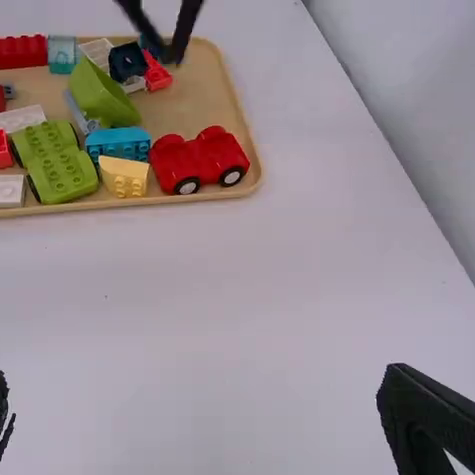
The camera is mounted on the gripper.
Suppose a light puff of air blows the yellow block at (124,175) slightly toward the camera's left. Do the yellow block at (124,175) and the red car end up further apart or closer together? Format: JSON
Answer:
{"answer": "further apart"}
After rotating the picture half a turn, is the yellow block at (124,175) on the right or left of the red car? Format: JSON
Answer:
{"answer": "right"}
